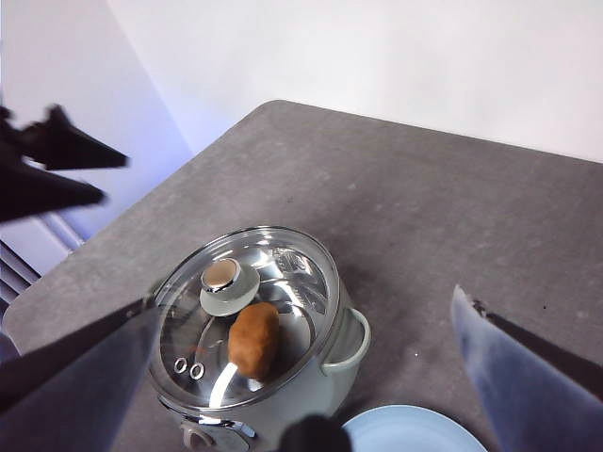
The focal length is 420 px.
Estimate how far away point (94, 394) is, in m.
0.095
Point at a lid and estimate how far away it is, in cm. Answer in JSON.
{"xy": [202, 297], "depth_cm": 47.1}
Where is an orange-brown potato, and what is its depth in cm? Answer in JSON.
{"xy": [254, 330], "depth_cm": 49.5}
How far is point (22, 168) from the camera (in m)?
0.241
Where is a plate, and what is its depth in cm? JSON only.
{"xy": [392, 427], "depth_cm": 47.0}
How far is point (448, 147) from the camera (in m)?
0.785
